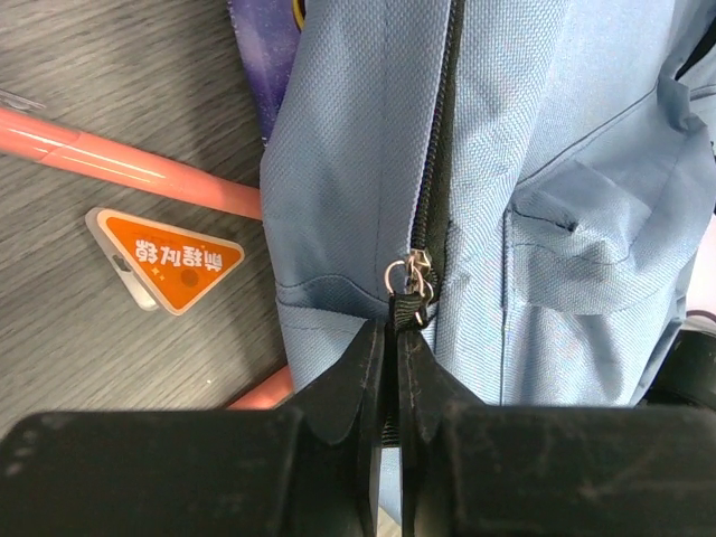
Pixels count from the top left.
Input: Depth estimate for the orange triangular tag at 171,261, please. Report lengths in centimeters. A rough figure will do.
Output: Maybe 16 cm.
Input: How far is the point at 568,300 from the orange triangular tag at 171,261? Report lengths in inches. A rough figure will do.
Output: Roughly 5 in in a straight line.
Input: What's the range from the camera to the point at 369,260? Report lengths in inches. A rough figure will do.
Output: Roughly 6 in.
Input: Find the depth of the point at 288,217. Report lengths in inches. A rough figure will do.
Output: Estimated at 6 in.
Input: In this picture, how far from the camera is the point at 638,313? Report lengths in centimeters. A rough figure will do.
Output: Depth: 18 cm.
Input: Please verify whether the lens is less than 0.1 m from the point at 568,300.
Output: no
